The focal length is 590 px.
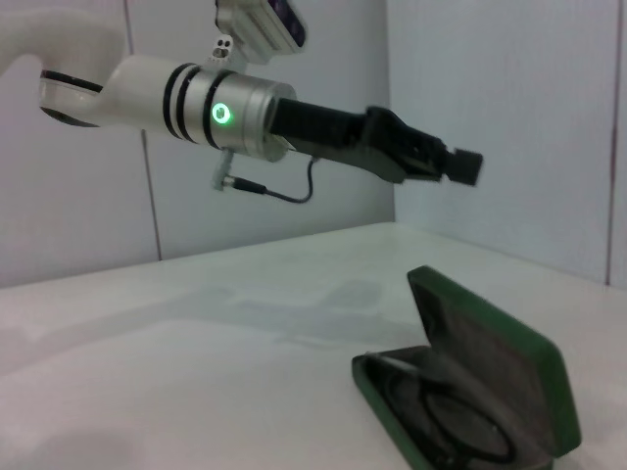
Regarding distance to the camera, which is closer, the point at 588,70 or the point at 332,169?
the point at 588,70

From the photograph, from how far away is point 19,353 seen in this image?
580mm

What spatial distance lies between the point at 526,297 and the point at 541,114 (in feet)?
0.699

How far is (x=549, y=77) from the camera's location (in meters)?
0.663

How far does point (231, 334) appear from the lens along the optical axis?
0.594 m

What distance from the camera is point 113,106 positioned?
0.445 m

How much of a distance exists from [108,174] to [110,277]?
0.458 feet

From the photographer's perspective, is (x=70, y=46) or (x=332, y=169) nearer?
(x=70, y=46)

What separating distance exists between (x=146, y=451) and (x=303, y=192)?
0.587 metres

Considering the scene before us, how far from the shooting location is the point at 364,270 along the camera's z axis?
763mm

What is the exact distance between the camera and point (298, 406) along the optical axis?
0.455 meters

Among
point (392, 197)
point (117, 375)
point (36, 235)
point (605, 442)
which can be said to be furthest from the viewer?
point (392, 197)

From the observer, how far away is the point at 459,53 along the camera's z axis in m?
0.799

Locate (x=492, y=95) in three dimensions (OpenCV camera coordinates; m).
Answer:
(0.217, -0.178, 0.754)

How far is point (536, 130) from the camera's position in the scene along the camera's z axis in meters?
0.696

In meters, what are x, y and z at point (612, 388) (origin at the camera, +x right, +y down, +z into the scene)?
(0.217, 0.113, 0.445)

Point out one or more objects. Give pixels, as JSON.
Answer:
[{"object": "black glasses", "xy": [442, 424]}, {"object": "green glasses case", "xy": [530, 367]}]

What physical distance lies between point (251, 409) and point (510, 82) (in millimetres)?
501
